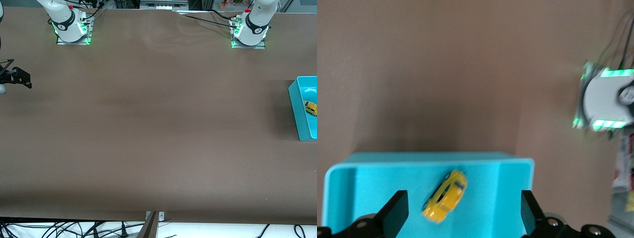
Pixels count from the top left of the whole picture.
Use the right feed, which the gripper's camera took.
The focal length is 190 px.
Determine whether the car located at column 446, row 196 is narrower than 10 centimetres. Yes.
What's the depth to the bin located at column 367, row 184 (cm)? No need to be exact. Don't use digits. Thirty-three centimetres.
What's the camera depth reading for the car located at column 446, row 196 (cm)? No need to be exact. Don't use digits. Thirty-four centimetres.
